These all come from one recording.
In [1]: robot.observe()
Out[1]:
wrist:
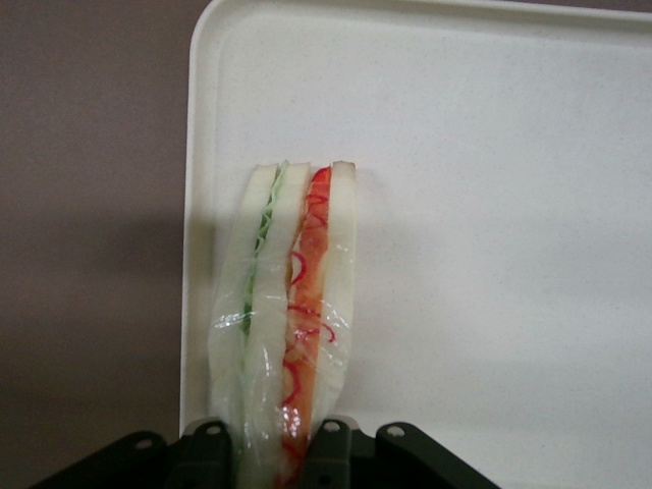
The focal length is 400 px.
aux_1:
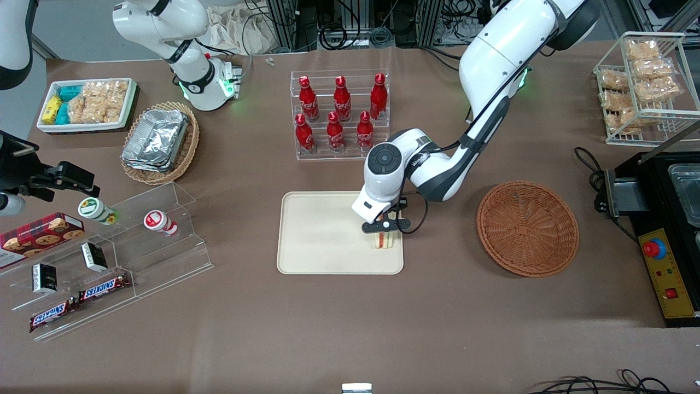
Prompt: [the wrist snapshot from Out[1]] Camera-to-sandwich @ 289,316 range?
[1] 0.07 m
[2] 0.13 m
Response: 2

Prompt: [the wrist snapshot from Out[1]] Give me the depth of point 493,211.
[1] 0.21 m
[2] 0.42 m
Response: 1

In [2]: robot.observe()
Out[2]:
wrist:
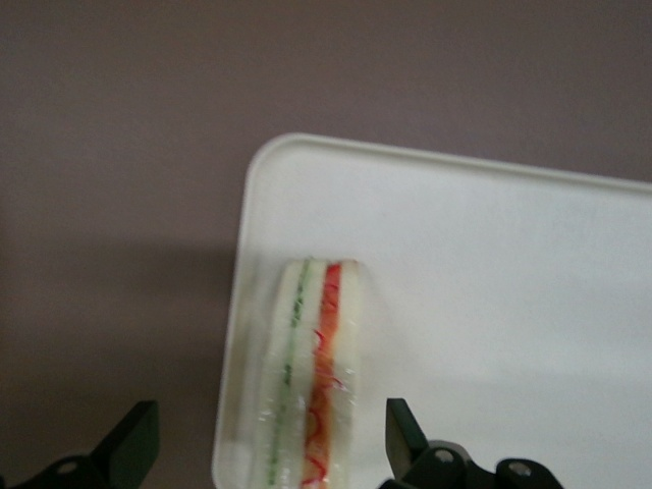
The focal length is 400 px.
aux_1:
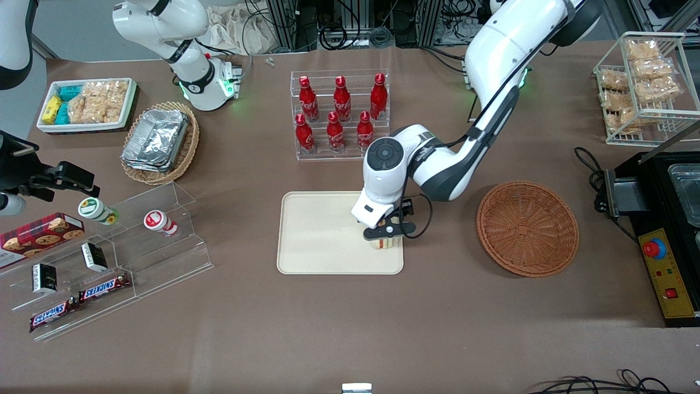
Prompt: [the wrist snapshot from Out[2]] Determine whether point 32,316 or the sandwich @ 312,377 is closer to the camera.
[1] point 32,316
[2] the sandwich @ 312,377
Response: 2

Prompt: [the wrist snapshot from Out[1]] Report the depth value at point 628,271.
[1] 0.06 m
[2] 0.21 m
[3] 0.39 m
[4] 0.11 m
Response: 2

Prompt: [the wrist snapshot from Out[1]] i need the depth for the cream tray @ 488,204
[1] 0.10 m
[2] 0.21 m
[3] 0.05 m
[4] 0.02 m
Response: 2

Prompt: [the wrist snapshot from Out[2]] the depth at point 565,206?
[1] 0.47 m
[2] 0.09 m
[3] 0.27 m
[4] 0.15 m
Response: 3

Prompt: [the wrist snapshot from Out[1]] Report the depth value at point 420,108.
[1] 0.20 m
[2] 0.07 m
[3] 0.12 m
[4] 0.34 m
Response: 1

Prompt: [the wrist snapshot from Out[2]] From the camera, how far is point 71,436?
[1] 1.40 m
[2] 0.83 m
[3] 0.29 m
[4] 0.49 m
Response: 3

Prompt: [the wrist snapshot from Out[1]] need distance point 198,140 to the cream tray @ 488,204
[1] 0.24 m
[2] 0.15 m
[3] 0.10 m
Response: 2

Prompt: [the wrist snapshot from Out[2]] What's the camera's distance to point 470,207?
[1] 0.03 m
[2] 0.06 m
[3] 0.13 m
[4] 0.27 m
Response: 4

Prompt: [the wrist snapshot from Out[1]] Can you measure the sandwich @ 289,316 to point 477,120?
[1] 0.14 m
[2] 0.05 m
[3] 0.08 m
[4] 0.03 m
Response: 1

